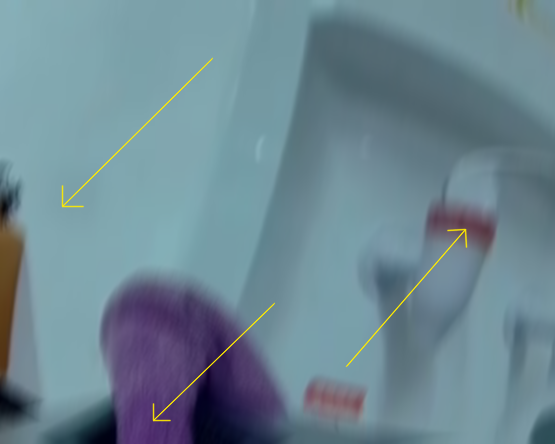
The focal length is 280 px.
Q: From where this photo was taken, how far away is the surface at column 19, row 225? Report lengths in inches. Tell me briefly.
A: I'd say 14.2 inches.
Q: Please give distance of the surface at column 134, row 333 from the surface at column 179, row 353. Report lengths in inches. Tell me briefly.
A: Best guess: 0.7 inches.
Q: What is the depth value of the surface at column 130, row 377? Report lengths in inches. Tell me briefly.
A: Estimated at 3.0 inches.
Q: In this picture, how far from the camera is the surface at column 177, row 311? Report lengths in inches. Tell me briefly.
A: Roughly 3.7 inches from the viewpoint.
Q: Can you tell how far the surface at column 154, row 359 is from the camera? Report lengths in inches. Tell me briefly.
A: Depth: 3.2 inches.
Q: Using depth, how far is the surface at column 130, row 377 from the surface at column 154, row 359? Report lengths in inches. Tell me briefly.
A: It comes to 0.4 inches.
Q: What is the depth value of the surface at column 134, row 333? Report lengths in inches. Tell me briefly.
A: It's roughly 3.4 inches from the lens.
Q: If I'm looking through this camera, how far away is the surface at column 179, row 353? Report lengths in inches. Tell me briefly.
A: Roughly 3.4 inches.
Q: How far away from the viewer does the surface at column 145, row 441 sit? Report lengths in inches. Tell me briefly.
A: About 2.7 inches from the camera.
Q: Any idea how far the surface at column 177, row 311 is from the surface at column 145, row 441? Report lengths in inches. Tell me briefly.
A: Roughly 1.9 inches in a straight line.
